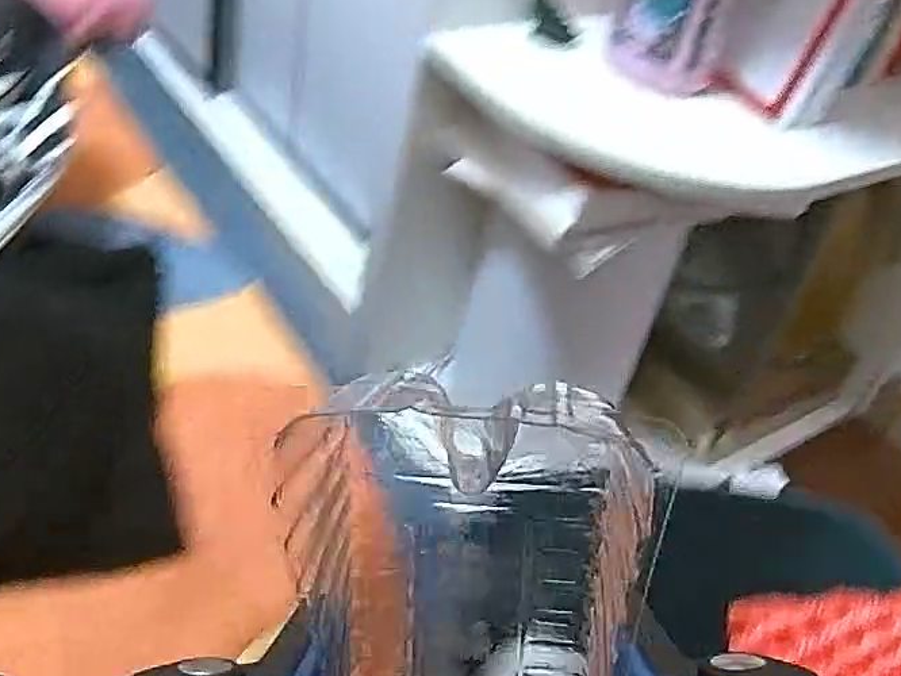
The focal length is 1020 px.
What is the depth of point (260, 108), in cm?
125.3
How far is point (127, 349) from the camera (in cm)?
49.8
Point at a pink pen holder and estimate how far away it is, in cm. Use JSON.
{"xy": [671, 20], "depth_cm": 75.8}
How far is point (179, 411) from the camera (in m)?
0.502
